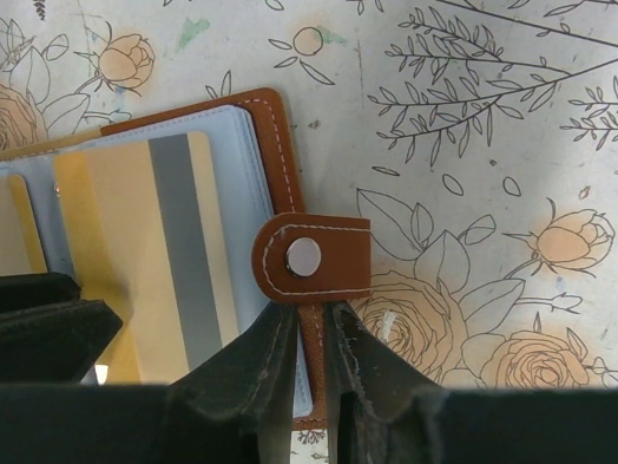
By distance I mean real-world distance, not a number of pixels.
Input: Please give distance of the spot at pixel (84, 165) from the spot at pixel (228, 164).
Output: about 0.045 m
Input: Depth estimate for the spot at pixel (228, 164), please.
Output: about 0.143 m
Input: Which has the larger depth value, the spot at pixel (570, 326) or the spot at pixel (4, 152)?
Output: the spot at pixel (4, 152)
